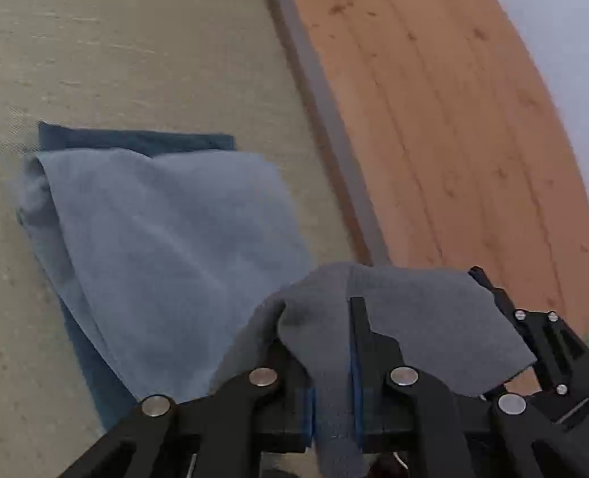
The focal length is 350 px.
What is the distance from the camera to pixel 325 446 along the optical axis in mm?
78

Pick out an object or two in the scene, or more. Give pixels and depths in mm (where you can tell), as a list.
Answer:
- wooden plank platform (437, 99): 564 mm
- grey garment (393, 313)

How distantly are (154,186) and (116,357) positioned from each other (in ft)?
0.496

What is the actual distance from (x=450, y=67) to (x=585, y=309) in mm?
508

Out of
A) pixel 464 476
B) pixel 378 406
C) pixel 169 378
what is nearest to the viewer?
pixel 464 476

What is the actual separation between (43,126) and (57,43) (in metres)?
0.122

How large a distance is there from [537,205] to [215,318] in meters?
0.528

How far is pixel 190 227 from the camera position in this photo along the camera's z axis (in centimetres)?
31.1

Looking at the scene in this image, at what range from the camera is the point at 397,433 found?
66mm

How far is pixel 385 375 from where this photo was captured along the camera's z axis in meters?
0.081

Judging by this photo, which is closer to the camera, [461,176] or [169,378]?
[169,378]

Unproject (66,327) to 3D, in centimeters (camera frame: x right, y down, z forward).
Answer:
(-21.0, 8.2, 26.3)

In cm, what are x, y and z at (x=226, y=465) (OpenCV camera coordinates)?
(-1.4, 4.2, 5.5)

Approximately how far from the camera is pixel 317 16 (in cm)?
68.3

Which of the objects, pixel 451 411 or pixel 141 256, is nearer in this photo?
pixel 451 411

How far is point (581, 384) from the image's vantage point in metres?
0.148

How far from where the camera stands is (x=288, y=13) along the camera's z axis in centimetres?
74.7

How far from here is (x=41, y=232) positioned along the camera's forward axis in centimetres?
23.1
